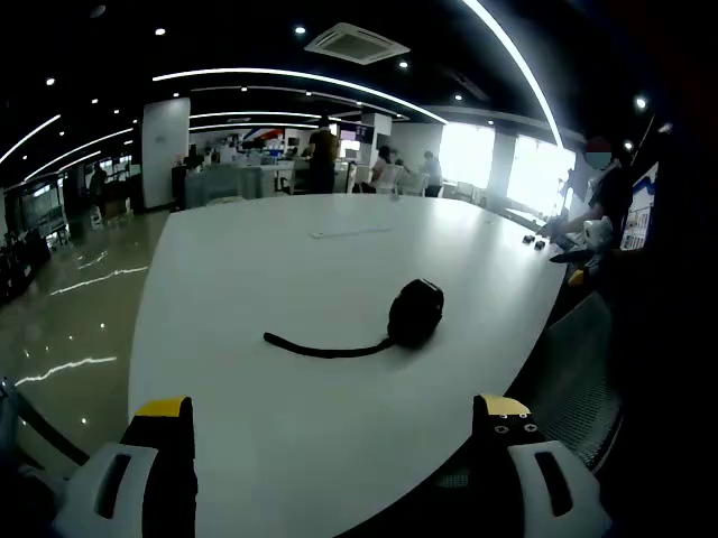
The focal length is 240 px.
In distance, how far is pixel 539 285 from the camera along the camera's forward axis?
1.908ft

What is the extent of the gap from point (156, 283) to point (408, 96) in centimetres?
635.1

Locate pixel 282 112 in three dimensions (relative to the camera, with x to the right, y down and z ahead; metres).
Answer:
(-1.708, -4.637, 5.028)

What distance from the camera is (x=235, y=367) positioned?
0.871 ft

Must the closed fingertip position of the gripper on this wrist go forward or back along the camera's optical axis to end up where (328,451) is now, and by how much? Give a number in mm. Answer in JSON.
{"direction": "forward", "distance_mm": 77}

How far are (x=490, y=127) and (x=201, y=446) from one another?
6.417 meters

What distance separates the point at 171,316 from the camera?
0.317m

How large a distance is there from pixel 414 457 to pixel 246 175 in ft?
4.381

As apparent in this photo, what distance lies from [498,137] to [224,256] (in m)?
6.023

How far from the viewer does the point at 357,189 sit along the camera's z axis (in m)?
3.531

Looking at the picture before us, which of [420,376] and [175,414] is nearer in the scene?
[175,414]

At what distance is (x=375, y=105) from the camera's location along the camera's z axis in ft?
16.480

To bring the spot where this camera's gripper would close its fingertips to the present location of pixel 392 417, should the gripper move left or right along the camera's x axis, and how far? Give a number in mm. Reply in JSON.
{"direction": "right", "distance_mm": 48}

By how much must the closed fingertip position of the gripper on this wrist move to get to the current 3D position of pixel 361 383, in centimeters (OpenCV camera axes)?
(1.6, 6.1, 15.4)

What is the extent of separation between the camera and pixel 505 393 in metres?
0.257

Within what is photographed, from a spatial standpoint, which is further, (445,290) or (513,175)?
(513,175)

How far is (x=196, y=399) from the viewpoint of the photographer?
0.697 feet

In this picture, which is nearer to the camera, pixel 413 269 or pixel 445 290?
pixel 445 290

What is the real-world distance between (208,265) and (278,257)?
0.169 meters

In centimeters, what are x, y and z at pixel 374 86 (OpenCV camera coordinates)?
(60.2, -418.1, 371.7)

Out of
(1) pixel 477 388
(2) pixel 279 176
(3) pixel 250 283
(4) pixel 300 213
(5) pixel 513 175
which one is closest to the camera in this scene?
(1) pixel 477 388

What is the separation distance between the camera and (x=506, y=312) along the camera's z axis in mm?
433

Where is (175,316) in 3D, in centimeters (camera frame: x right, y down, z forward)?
(-28.2, 5.3, 32.0)

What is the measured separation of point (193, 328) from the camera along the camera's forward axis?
306 millimetres

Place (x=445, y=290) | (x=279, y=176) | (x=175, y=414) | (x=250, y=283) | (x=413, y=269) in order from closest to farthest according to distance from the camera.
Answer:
(x=175, y=414)
(x=250, y=283)
(x=445, y=290)
(x=413, y=269)
(x=279, y=176)

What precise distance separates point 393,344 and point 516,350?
9.29 inches

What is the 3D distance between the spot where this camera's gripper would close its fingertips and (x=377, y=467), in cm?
13.8
